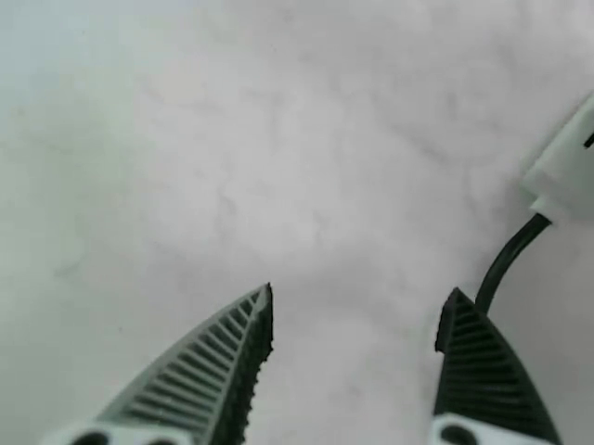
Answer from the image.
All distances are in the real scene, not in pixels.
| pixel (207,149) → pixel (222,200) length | 0.02m |
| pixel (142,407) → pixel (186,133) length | 0.11m |
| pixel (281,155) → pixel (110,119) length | 0.07m |
